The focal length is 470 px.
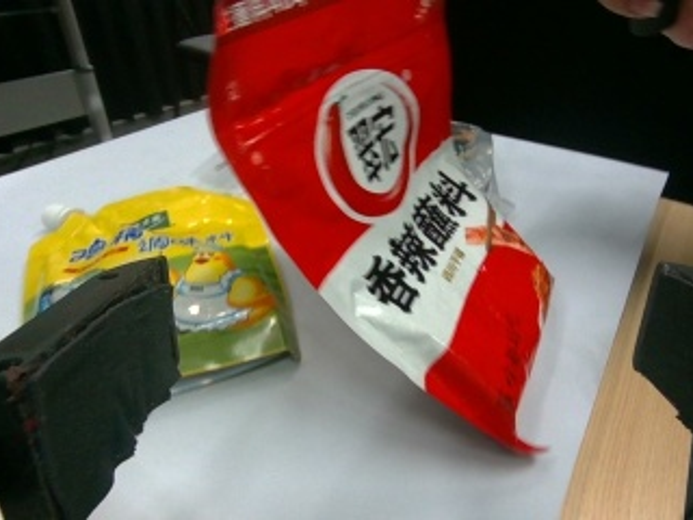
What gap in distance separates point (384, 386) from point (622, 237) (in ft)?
0.781

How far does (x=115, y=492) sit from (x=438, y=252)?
0.174 m

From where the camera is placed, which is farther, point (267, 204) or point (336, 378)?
point (336, 378)

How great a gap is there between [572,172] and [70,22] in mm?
1657

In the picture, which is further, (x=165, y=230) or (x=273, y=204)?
(x=165, y=230)

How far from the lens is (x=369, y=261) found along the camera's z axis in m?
0.200

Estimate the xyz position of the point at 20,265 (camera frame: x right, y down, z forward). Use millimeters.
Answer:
(-220, 4, 323)

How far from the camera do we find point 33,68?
173.3 cm

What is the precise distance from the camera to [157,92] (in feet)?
7.434

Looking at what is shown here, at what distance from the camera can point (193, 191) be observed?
37.6 centimetres

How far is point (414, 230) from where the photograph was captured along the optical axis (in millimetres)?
224

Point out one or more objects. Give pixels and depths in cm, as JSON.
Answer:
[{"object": "red packet", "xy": [412, 228], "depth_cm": 22.4}]

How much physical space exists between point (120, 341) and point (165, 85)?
98.99 inches

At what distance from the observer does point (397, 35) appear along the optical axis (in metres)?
0.221

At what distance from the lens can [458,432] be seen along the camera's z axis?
218mm

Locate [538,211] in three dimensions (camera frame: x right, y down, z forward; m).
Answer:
(0.159, -0.040, 0.383)

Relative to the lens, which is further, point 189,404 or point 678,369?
point 189,404

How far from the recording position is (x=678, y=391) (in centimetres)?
7.9
